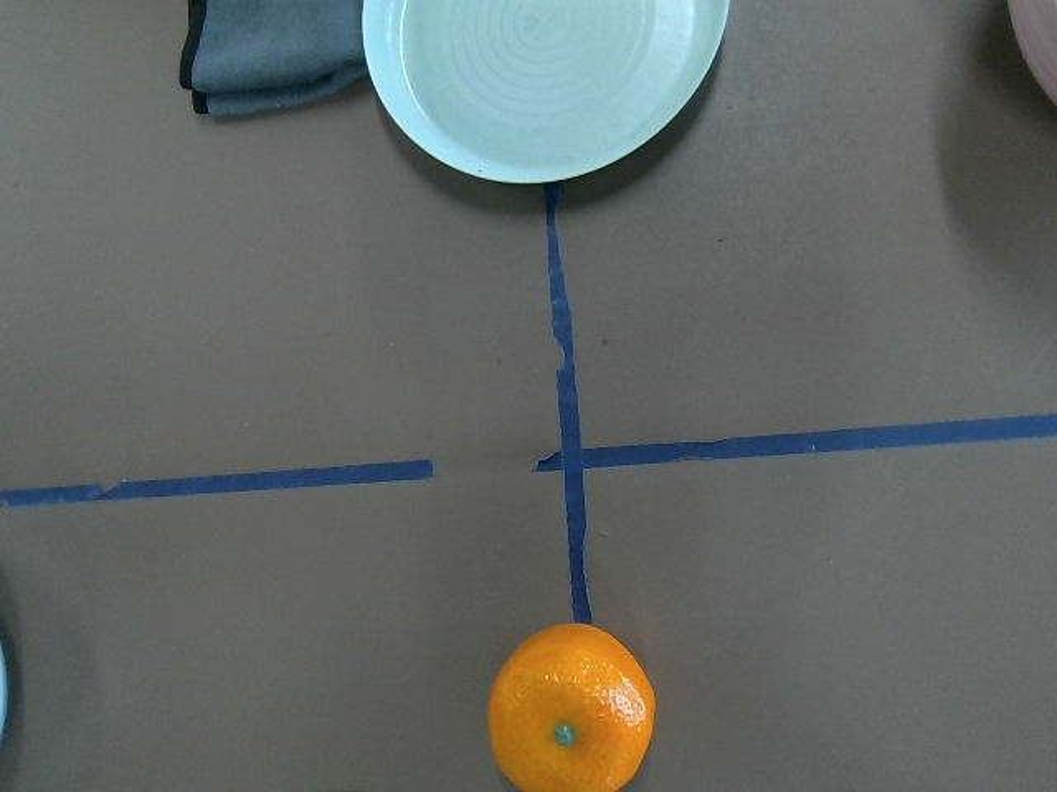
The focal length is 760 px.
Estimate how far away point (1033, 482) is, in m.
0.341
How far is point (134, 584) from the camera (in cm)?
42.5
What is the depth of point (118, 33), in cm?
45.4
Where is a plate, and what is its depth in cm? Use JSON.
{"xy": [526, 91], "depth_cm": 39.8}
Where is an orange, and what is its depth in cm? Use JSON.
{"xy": [570, 708], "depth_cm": 31.8}
